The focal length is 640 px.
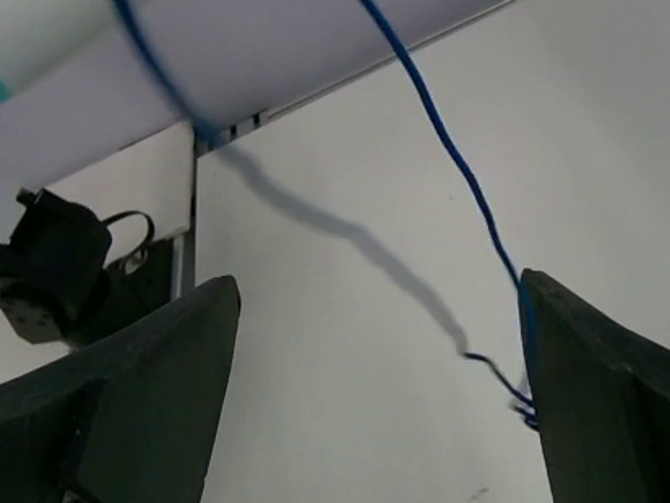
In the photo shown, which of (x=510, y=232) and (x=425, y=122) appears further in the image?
(x=425, y=122)

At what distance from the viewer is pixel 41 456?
0.241 feet

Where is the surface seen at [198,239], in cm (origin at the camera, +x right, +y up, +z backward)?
(-12.3, 1.2, -60.2)

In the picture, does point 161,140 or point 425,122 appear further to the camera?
point 161,140

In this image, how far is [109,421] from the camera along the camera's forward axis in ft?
0.29

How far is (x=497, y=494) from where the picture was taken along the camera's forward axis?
347mm

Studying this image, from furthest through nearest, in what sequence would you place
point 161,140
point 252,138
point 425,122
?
point 161,140 > point 252,138 > point 425,122

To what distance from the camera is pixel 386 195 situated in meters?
0.52

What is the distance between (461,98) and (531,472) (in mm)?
331

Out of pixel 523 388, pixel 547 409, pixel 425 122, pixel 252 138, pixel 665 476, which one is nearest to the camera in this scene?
pixel 665 476

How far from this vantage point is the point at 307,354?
0.47 m

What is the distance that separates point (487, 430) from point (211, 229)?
1.085 feet

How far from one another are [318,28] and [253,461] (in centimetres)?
45.7

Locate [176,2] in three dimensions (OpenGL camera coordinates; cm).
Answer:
(-16.2, 25.5, -65.7)

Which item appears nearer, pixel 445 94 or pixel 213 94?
pixel 445 94

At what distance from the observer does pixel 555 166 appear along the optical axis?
460mm

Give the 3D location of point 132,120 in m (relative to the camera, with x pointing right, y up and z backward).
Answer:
(-0.234, 0.152, -0.761)

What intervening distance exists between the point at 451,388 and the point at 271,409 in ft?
0.42

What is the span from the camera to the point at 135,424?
97 mm

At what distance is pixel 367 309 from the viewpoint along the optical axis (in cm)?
46.4

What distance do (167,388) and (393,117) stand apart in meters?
0.50

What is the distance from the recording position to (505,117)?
0.51m

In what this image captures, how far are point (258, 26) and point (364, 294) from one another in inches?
14.07
